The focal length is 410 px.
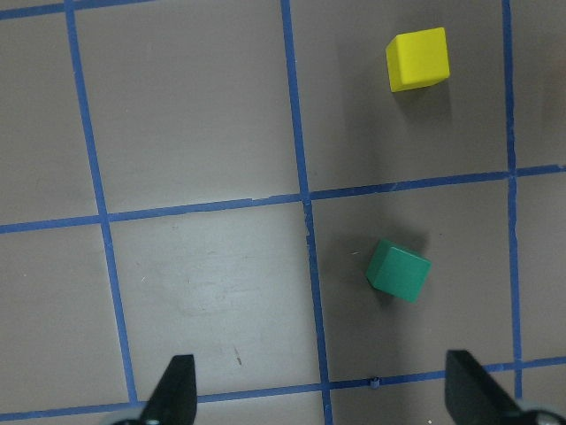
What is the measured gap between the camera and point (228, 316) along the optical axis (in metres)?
0.497

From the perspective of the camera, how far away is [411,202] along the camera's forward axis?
1.577 feet

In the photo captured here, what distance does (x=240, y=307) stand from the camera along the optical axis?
0.496 meters

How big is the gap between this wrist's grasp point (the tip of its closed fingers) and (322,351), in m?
0.363

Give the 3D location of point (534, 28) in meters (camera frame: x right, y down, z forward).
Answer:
(0.279, -0.207, 0.456)

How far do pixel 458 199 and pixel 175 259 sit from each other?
13.42 inches

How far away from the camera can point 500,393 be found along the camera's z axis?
115mm

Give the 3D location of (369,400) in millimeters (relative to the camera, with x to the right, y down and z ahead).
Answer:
(105, 233, 512)

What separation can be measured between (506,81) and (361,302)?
0.995ft

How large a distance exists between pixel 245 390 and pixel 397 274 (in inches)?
9.44

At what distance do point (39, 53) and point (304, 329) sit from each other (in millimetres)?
440

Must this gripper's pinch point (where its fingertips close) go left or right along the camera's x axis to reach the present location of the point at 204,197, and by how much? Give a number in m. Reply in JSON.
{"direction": "left", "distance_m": 0.107}

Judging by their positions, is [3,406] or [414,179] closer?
[414,179]

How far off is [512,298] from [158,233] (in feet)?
1.418

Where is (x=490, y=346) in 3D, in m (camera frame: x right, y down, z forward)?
(0.252, 0.163, 0.504)

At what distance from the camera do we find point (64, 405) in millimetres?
511

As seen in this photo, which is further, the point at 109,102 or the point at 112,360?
the point at 112,360

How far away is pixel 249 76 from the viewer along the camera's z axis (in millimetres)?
461

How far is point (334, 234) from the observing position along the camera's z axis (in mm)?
485

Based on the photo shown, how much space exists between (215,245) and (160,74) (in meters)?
0.204

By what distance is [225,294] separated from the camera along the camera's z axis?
0.494 metres

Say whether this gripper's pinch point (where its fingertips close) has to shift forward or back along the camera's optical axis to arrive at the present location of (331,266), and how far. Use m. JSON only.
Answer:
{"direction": "forward", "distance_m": 0.330}

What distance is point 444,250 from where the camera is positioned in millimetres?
488

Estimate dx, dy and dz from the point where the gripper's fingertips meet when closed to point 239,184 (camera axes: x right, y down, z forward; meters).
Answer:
(-0.066, -0.092, 0.317)
